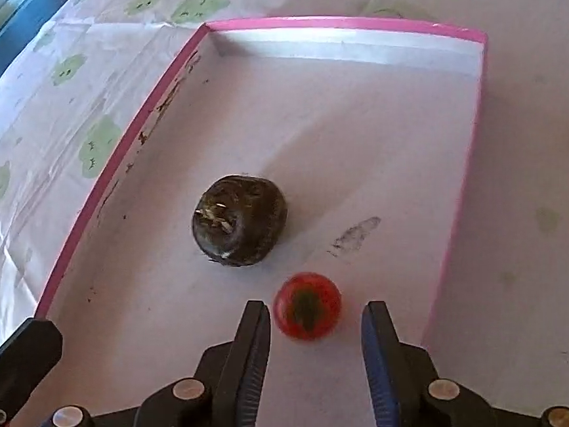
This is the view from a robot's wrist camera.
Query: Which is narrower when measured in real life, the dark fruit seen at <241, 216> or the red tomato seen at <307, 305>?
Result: the red tomato
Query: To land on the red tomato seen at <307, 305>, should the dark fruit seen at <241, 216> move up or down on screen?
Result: down
